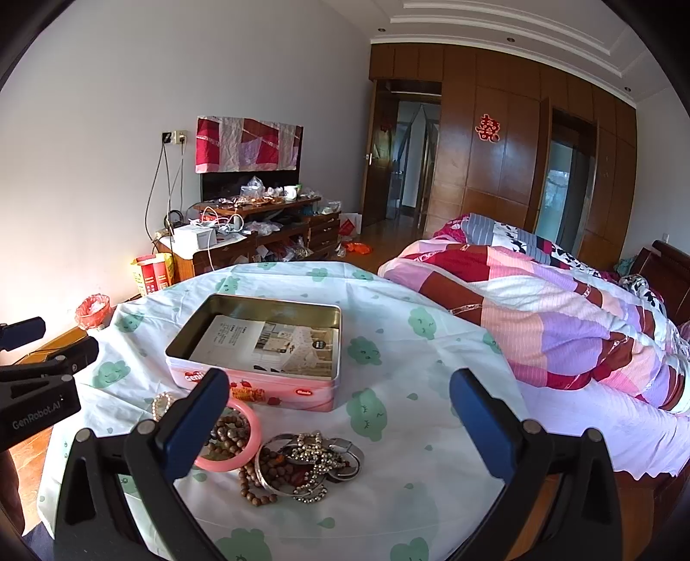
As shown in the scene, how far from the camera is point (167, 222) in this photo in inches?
51.47

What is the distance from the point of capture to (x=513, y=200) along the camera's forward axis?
235.0 centimetres

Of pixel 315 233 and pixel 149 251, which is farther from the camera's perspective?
pixel 315 233

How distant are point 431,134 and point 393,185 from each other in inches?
46.48

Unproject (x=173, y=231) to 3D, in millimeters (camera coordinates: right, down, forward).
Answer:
(-919, -352, 1251)

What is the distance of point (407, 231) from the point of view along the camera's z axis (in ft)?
12.37

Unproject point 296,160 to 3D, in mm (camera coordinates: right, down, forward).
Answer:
(-330, -1078, 1930)

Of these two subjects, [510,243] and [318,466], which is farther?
[510,243]

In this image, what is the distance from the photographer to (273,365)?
0.32 m

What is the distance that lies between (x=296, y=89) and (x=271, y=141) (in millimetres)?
683

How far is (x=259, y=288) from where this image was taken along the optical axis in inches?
19.04

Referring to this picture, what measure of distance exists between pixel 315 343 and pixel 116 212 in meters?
1.48

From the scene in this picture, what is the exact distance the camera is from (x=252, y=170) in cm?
160.3

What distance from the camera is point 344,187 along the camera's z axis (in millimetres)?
2912

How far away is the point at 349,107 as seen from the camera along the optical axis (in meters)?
2.47

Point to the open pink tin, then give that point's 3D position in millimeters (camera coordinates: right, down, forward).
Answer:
(259,389), at (-80, 97, 251)

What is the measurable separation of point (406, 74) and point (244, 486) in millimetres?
3750

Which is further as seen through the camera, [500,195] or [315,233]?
[500,195]
